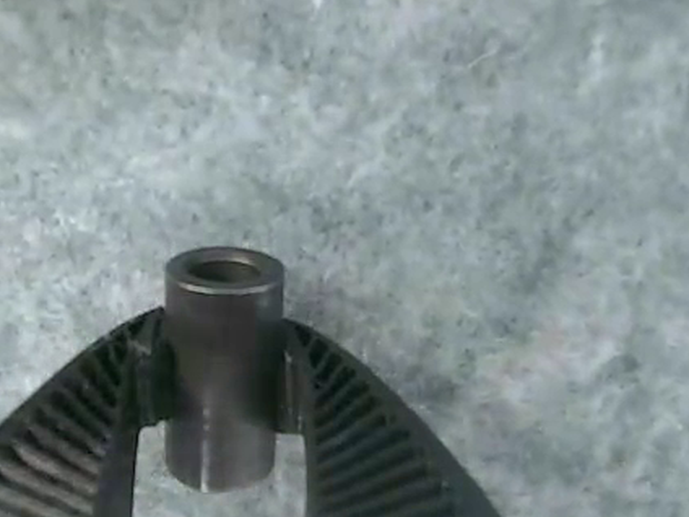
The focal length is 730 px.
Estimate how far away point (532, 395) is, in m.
0.137
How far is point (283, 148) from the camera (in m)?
0.127
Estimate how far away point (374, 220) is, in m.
0.130
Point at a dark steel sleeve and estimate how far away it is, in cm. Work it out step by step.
Position in the image: (225, 291)
Edge pixels: (224, 247), (224, 490)
Span in the image = 490 - 247 = 243 px
Physical span ≈ 3.9 cm
Distance from the camera = focal length * physical span / span in the image = 730 * 3.9 / 243 = 11.7 cm
